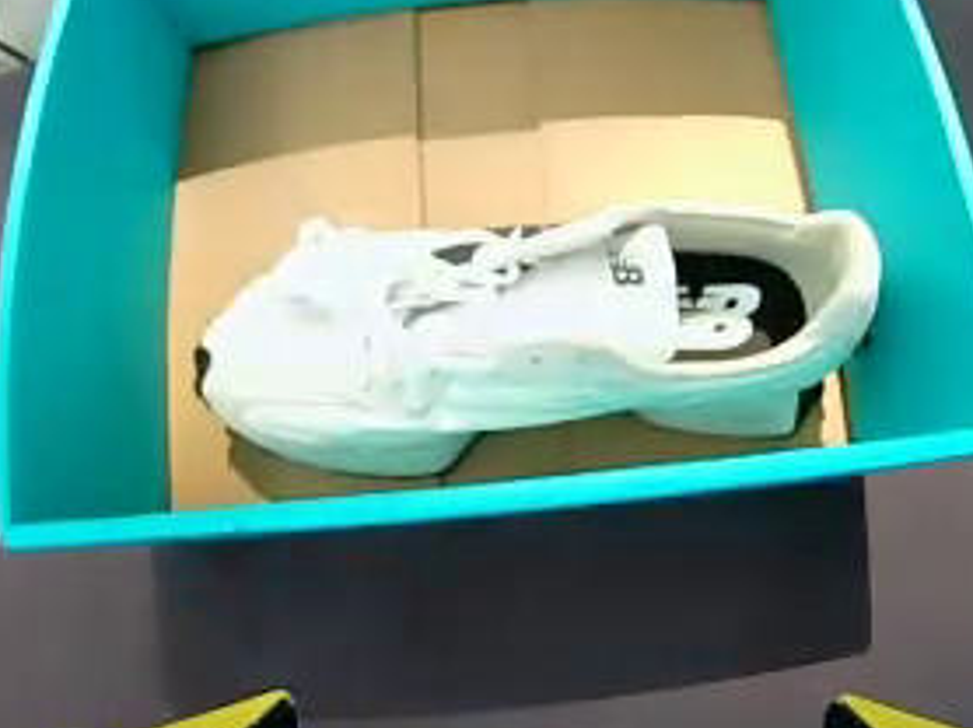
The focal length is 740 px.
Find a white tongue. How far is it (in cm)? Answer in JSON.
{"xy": [603, 295], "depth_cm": 25.8}
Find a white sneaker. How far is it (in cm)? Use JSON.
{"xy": [369, 351], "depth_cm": 27.1}
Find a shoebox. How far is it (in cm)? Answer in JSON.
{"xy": [509, 26], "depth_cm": 37.5}
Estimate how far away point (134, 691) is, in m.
0.334
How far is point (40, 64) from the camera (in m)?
0.225
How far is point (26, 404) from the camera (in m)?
0.224
